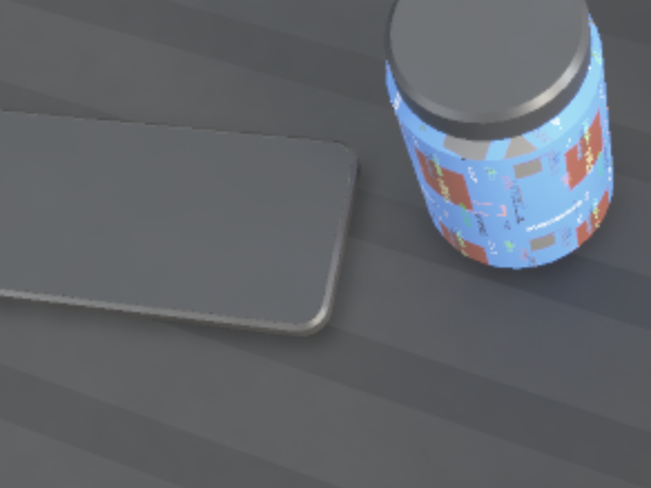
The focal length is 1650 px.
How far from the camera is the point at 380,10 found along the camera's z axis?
582 mm

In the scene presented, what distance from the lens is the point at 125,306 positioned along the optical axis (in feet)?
1.796

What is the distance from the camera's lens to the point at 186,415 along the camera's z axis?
536 millimetres

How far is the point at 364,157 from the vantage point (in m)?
0.560

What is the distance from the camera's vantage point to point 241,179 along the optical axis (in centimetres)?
55.7
